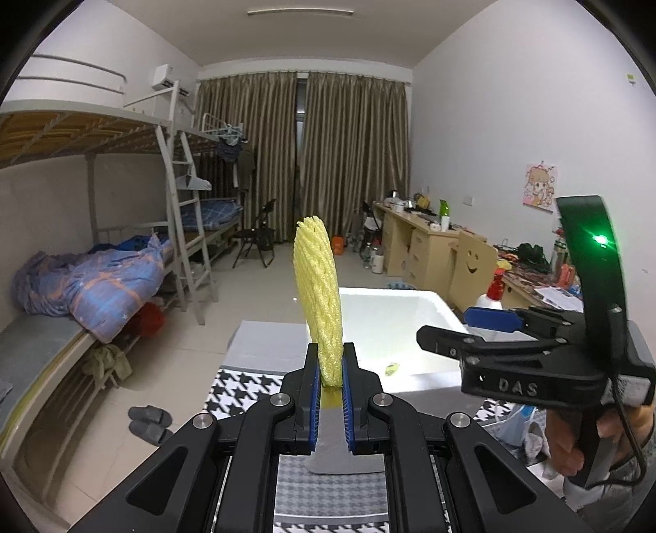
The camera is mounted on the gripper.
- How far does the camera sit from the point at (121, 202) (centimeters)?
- 184.8 centimeters.
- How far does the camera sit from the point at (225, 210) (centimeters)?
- 305.5 centimeters.
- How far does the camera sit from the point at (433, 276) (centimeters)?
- 186.8 centimeters.
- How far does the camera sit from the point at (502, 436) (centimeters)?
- 25.4 centimeters.
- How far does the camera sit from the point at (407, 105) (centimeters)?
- 308.6 centimeters.
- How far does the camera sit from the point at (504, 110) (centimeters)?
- 128.5 centimeters.
